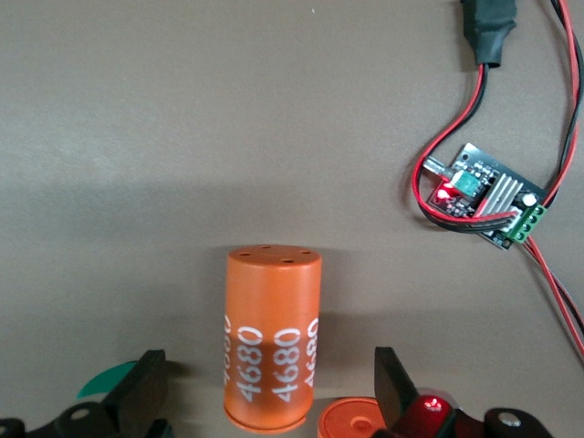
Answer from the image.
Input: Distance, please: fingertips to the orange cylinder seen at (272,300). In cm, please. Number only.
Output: 3.0
